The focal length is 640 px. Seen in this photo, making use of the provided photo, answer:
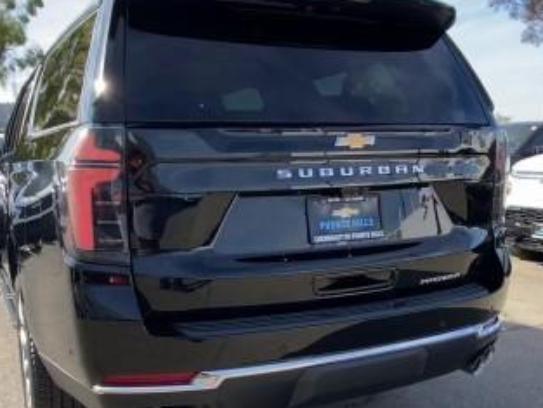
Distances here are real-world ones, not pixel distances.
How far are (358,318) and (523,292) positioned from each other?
4.18 metres

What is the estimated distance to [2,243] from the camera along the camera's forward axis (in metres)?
3.89

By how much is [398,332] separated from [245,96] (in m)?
1.01

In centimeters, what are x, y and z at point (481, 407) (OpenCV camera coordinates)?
(110, 106, 341)

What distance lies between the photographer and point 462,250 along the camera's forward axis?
2.61m

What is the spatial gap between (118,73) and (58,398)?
4.99ft

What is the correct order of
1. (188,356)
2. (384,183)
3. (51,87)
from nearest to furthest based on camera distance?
(188,356), (384,183), (51,87)

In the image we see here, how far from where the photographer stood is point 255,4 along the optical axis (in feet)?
7.72

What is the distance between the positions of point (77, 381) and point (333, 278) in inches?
37.2

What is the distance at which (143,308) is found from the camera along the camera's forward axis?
2007 mm

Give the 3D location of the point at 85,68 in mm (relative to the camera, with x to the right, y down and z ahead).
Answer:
(-664, -483, 2271)

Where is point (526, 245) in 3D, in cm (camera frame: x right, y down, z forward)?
(258, 42, 663)

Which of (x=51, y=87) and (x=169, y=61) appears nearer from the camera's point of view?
(x=169, y=61)

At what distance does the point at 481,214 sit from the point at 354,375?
3.10ft

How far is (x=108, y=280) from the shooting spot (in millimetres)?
1993

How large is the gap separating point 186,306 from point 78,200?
0.48m

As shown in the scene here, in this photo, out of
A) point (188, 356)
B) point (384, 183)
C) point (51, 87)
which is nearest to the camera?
point (188, 356)

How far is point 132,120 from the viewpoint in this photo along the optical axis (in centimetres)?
203

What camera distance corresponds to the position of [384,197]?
7.87 feet

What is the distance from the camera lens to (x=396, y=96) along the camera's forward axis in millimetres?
2604

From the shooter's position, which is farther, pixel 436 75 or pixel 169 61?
pixel 436 75

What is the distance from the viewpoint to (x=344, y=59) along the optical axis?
8.38 ft

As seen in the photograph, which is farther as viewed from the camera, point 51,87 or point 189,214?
point 51,87
